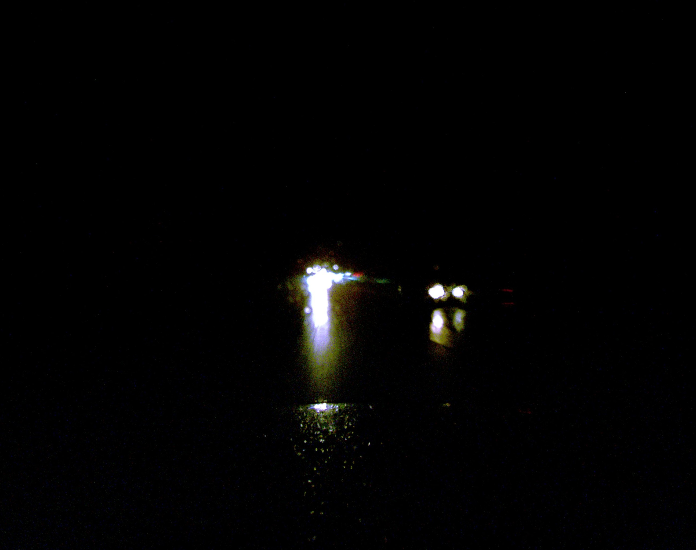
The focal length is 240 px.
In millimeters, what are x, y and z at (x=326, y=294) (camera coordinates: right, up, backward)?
(-1806, -1355, -19629)

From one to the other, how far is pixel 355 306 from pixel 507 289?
11350mm

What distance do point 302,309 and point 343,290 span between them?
37.2 ft

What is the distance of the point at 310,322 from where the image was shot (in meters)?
8.86

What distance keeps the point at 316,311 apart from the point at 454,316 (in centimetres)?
603

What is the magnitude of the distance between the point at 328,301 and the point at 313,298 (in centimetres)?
269

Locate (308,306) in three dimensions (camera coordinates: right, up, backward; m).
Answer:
(-2.27, -1.55, -13.50)

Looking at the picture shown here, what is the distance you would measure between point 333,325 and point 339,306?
4.57 metres

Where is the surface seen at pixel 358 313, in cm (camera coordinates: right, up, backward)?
(38, -155, -1061)

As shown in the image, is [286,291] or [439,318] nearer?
[439,318]

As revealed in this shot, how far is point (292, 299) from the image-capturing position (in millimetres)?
16753

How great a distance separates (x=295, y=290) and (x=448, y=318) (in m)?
16.2

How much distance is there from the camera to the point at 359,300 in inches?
603

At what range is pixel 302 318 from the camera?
9680mm

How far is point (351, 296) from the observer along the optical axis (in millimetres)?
18179

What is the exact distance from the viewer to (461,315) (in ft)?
33.4

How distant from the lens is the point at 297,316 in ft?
33.8

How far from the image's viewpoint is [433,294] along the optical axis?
13522mm

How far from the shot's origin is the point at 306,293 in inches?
844
